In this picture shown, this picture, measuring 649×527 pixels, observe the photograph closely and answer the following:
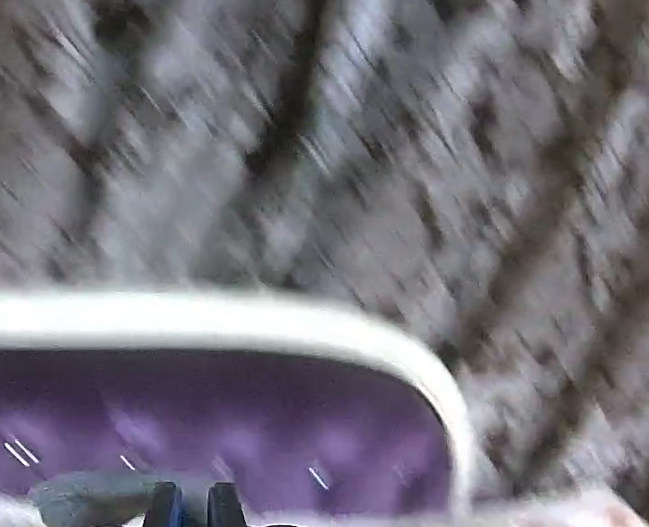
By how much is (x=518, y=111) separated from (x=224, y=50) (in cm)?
30.7

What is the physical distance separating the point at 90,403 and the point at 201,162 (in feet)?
0.721

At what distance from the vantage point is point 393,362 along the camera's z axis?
671mm

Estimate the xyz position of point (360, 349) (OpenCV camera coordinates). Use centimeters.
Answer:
(3.6, 8.3, 64.9)

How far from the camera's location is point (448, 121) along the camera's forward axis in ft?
2.022

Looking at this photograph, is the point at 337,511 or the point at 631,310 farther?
the point at 631,310

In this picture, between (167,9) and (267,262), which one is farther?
(267,262)

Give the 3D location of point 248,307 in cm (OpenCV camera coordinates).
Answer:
(-6.8, 3.9, 59.6)

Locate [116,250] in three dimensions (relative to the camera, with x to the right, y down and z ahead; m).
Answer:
(-0.172, -0.012, 0.539)

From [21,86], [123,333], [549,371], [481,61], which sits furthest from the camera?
[549,371]

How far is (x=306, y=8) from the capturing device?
518 millimetres

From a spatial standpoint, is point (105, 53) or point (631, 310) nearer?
point (105, 53)

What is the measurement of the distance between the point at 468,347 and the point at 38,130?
1.649 feet

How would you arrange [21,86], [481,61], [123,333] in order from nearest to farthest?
[21,86] < [123,333] < [481,61]

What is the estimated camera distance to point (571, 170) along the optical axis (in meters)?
0.685

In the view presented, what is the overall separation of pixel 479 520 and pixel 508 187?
14.15 inches

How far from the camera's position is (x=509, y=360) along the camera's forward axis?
0.741 m

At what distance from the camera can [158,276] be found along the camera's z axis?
0.566 m

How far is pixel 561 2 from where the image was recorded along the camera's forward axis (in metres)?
0.617

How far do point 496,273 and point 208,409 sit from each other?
13.91 inches

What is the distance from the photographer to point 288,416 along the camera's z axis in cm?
59.5

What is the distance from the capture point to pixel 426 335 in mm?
716

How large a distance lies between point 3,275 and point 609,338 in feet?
2.247
